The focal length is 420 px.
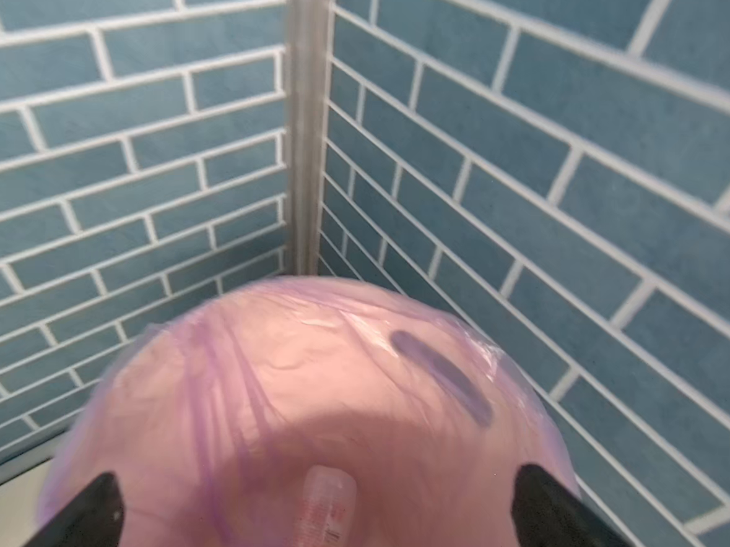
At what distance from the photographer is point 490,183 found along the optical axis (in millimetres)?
316

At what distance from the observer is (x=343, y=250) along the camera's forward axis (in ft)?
1.673

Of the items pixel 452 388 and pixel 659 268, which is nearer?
pixel 659 268

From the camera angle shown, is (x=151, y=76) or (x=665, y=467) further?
(x=151, y=76)

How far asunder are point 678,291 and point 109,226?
1.452ft

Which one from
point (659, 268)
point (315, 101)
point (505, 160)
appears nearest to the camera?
point (659, 268)

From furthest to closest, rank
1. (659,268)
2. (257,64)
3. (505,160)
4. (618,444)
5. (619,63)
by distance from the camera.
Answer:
(257,64), (618,444), (505,160), (659,268), (619,63)

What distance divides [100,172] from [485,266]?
0.341m

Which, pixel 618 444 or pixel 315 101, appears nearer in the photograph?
pixel 618 444

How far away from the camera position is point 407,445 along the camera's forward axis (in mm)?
349

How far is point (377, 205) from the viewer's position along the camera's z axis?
42.6cm

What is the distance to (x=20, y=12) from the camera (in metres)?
0.248

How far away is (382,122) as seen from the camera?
1.241 ft

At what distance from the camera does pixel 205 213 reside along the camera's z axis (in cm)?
45.1

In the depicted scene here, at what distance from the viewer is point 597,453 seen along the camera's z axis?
13.35 inches

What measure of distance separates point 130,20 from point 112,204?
0.157 meters

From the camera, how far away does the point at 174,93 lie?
1.143 ft

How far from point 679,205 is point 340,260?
0.349 metres

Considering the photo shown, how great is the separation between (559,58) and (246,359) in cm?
28.2

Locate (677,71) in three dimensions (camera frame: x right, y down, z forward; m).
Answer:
(0.146, -0.091, 0.215)

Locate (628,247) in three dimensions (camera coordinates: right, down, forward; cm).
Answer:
(15.0, -1.5, 26.5)

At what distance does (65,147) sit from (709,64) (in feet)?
1.368

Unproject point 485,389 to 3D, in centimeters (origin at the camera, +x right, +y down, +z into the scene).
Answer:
(7.6, 7.0, 28.9)
